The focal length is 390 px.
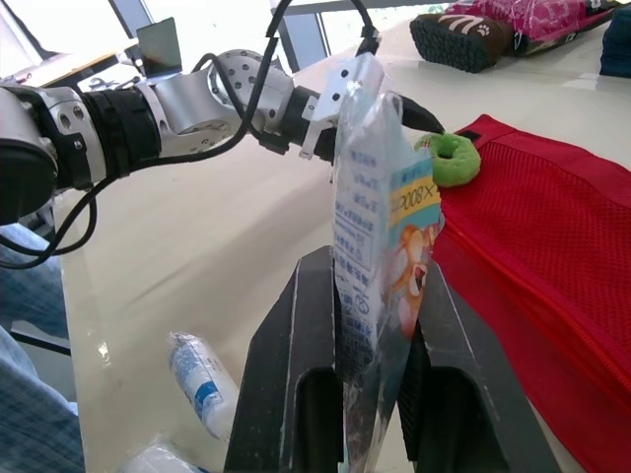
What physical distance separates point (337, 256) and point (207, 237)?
375 mm

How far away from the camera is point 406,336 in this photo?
0.207 feet

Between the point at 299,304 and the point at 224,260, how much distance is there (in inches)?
12.77

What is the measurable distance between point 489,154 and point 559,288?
18.0 cm

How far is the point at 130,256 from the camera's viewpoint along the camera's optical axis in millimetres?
440

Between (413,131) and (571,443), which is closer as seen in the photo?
(571,443)

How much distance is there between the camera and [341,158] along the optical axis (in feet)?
0.21

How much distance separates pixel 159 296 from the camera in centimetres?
37.0

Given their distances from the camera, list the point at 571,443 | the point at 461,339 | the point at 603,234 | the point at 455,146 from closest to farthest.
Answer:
the point at 461,339
the point at 571,443
the point at 603,234
the point at 455,146

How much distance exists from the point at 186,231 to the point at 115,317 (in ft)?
0.40

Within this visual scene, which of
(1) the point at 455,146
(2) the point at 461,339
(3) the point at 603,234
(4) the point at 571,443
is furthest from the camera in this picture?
(1) the point at 455,146

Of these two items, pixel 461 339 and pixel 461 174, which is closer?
pixel 461 339

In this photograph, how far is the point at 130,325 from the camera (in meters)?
0.35

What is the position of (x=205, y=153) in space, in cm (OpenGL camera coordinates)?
(-10.2, 7.6, -35.5)

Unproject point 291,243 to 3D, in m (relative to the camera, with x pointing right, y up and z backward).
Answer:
(-0.024, -0.008, -0.368)

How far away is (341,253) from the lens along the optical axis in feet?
0.21

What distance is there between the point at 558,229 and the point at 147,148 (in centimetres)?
32.6

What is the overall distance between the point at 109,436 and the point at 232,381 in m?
0.10

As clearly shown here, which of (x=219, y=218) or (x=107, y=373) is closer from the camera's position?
(x=107, y=373)

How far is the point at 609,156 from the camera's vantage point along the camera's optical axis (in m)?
0.34

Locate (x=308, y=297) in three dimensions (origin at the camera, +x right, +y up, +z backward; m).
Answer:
(-0.002, -0.011, -0.069)

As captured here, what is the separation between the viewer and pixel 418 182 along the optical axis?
6.2cm

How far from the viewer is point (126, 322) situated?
35.4cm
